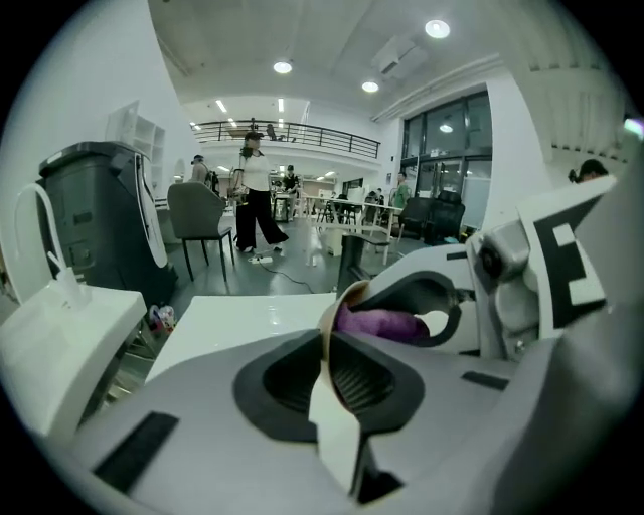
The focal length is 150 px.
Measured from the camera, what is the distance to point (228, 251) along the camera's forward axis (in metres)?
1.72

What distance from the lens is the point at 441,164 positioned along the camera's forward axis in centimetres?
313.1

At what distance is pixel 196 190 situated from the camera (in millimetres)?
753

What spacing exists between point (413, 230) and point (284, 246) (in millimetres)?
1730

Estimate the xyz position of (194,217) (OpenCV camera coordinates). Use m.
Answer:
(-0.876, -0.232, 0.830)

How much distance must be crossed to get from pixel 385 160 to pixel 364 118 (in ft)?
6.36

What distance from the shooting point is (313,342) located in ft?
0.30

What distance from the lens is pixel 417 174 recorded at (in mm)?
3913

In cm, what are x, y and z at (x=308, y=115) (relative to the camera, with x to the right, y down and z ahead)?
(-54.0, -484.3, 424.1)

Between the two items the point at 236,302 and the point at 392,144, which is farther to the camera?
the point at 392,144

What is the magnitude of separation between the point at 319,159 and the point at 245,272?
502.6 cm

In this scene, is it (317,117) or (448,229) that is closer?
(448,229)

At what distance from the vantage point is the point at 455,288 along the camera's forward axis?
0.254 ft

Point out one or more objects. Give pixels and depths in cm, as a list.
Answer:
- tan bowl [329,331]: 10.1 cm

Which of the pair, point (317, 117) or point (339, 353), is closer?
point (339, 353)

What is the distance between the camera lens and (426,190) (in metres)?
3.74

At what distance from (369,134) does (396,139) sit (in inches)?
48.02

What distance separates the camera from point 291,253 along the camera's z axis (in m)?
1.89
